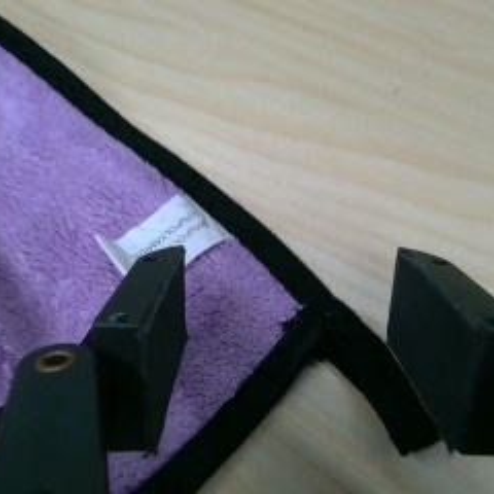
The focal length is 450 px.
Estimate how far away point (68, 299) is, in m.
0.11
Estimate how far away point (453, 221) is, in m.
0.13
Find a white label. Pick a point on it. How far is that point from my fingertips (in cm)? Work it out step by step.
Where the fingertips would meet: pixel (279, 272), depth ≈ 11.2 cm
White label: pixel (180, 225), depth ≈ 11.8 cm
Ahead = object depth − fingertip depth = 11.8 − 11.2 = 0.6 cm
Right of the fingertips ≈ -2.6 cm
Down from the fingertips ≈ -1.2 cm
Straight-line distance = √(ahead² + right² + down²) = √(0.6² + (-2.6)² + (-1.2)²) = 2.9 cm
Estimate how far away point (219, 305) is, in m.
0.10
